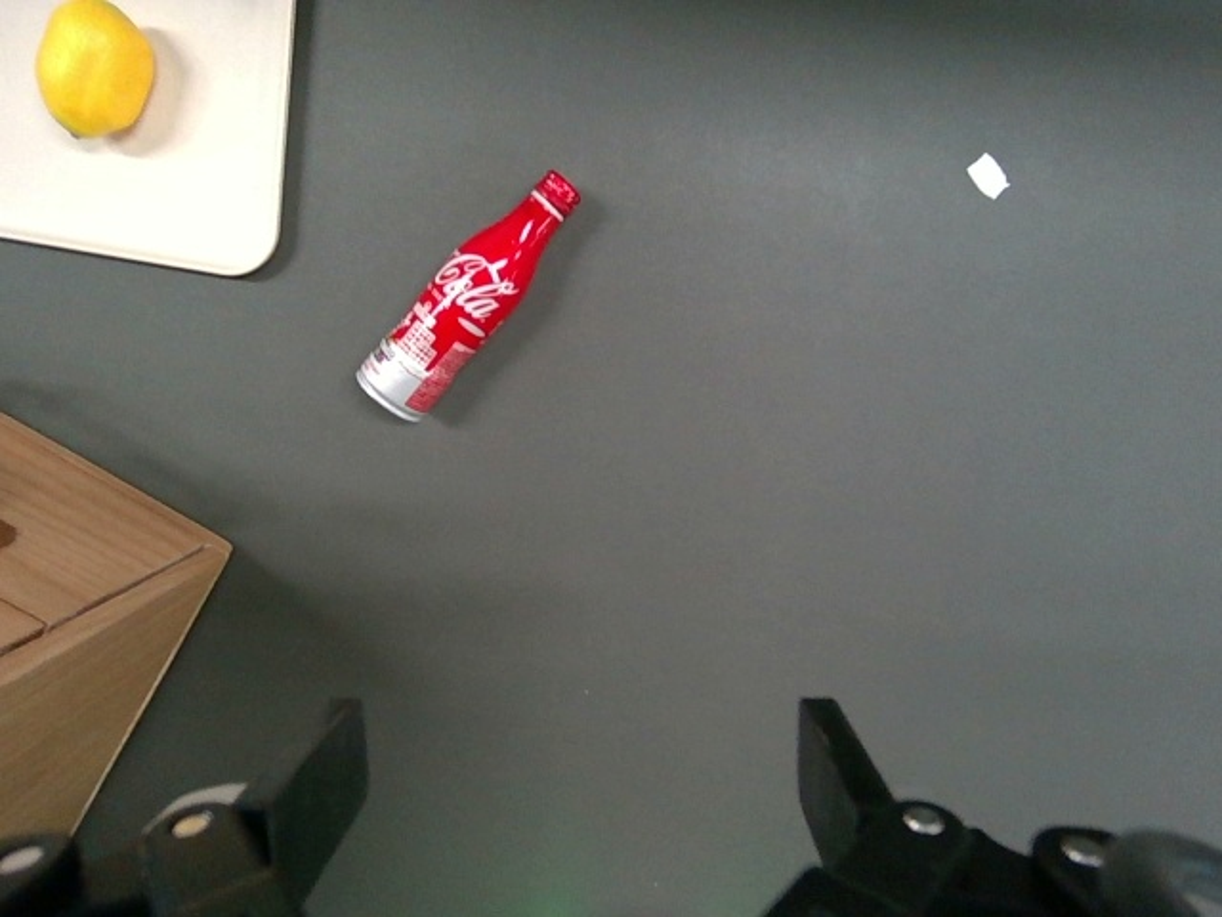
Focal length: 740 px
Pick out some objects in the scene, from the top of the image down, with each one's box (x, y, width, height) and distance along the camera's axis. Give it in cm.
yellow lemon: [36, 0, 119, 138]; 44.1 cm
white tray: [0, 0, 296, 275]; 49.7 cm
small white paper piece: [966, 153, 44, 48]; 50.3 cm
red coca-cola bottle: [357, 172, 223, 250]; 46.5 cm
wooden box: [0, 415, 231, 424]; 43.1 cm

